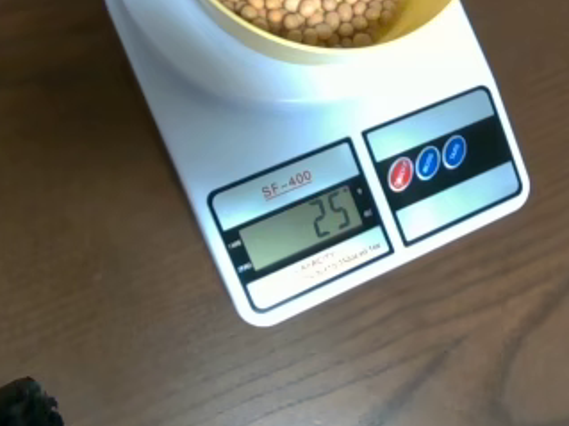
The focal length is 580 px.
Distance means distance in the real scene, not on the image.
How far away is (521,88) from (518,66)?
0.01 metres

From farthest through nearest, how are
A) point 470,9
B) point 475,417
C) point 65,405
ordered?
1. point 470,9
2. point 475,417
3. point 65,405

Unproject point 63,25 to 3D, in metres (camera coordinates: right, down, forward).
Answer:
(-0.096, -0.082, 0.264)

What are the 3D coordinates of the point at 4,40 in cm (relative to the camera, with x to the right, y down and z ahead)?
(-11.9, -7.4, 25.9)

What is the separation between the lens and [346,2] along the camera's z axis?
0.766ft

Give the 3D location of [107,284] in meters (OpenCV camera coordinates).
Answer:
(-0.074, 0.030, 0.253)

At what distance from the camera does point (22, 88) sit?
0.26m

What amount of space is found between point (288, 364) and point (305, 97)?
0.12 metres

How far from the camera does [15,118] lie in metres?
0.26

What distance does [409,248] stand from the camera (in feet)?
0.85

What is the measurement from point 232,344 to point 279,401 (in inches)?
1.29

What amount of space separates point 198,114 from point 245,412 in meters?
0.13

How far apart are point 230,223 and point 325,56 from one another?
84 millimetres

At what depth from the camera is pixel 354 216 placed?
254 mm

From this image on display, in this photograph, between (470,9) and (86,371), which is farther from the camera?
(470,9)

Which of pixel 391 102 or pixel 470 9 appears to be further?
pixel 470 9

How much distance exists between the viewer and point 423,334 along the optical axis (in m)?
0.27

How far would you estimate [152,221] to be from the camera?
0.26 meters

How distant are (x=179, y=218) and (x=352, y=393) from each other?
0.365 feet

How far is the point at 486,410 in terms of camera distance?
0.891 feet

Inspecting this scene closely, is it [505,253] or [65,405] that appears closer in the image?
[65,405]

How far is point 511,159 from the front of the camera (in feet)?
0.88

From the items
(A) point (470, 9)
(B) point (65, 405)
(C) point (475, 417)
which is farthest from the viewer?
(A) point (470, 9)
